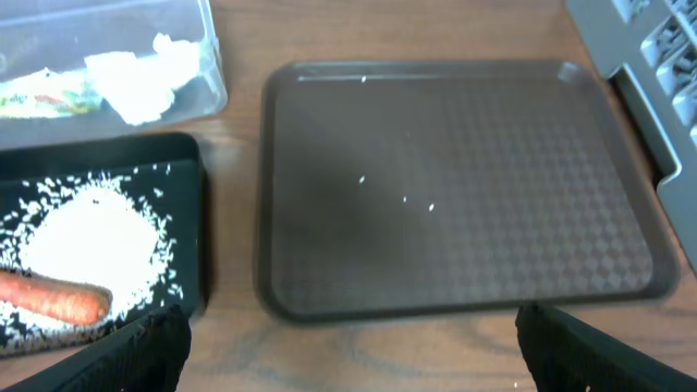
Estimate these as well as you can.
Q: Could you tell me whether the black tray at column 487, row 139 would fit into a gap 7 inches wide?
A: No.
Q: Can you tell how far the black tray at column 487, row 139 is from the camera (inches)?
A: 15.8
